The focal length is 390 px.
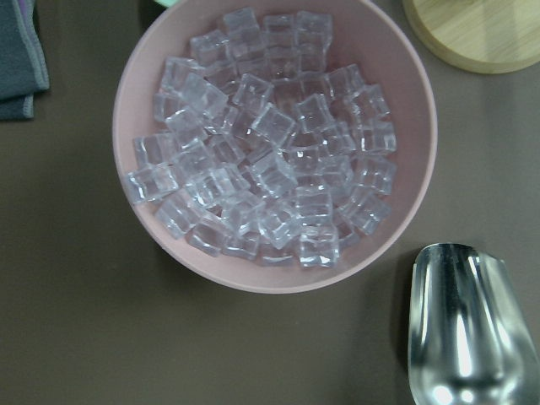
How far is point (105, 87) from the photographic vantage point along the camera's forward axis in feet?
1.138

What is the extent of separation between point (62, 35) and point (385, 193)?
12.28 inches

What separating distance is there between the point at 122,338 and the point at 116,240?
0.286 ft

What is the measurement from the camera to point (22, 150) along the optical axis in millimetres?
350

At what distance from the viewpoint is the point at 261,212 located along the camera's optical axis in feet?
0.993

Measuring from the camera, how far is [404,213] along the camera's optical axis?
0.260 meters

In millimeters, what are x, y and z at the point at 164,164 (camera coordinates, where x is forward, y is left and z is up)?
(281, 77, 26)

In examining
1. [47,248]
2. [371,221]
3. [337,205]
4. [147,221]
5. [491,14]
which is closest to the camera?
[147,221]

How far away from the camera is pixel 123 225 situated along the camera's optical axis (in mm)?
347

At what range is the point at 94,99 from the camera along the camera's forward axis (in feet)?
1.139

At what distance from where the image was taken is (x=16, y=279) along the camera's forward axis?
13.79 inches

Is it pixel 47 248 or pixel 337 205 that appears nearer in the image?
pixel 337 205

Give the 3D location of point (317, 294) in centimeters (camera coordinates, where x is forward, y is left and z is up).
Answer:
(34.0, -4.1, -8.2)

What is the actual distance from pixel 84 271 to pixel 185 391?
140mm

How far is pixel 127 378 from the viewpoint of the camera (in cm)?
34.7

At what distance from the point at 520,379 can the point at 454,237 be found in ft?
0.394

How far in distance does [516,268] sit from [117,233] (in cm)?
34.9

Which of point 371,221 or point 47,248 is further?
point 47,248

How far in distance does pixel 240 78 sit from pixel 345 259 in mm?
165

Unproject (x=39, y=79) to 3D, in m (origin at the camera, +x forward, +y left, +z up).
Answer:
(0.341, 0.203, 0.107)

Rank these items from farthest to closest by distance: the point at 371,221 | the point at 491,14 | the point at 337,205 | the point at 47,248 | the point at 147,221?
the point at 47,248 > the point at 491,14 > the point at 337,205 > the point at 371,221 > the point at 147,221

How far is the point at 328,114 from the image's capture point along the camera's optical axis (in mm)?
312

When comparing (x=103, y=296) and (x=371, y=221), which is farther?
(x=103, y=296)
